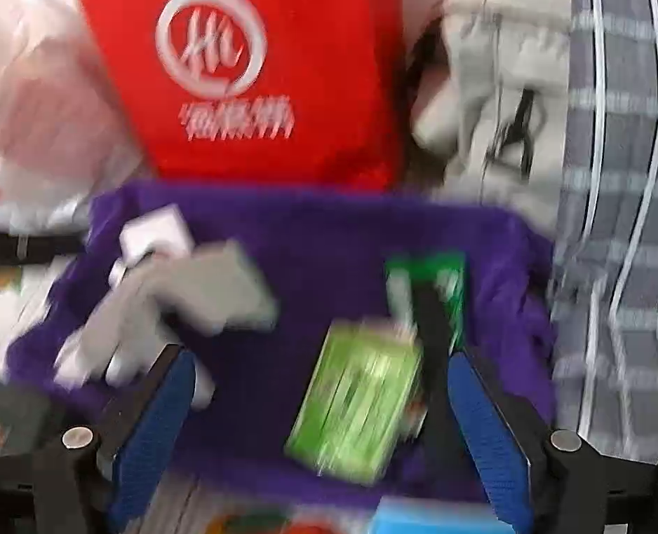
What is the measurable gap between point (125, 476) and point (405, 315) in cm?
22.4

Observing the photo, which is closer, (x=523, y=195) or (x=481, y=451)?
(x=481, y=451)

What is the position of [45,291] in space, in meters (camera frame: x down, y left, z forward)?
(0.027, 0.271, 0.351)

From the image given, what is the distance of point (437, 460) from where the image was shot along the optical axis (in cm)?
20.8

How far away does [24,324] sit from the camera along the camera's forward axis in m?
0.33

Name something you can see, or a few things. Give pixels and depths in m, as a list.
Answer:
- green packet (356,408): 0.215 m
- purple towel (313,254): 0.323 m

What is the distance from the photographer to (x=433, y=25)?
269 mm

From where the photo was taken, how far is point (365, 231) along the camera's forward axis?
12.46 inches

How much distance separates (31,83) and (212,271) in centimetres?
24.8

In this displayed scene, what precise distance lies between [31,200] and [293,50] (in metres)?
0.29

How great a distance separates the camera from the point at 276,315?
0.29 meters

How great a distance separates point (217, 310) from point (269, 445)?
3.33 inches

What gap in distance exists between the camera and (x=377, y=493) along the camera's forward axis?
0.18 m

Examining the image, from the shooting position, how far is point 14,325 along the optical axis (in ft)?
1.08

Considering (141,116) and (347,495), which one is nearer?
(347,495)

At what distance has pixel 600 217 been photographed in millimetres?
203

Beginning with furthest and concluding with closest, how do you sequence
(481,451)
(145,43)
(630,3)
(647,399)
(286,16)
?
(145,43) > (286,16) > (647,399) > (630,3) > (481,451)

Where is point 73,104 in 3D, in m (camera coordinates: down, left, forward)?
(-0.147, 0.235, 0.326)
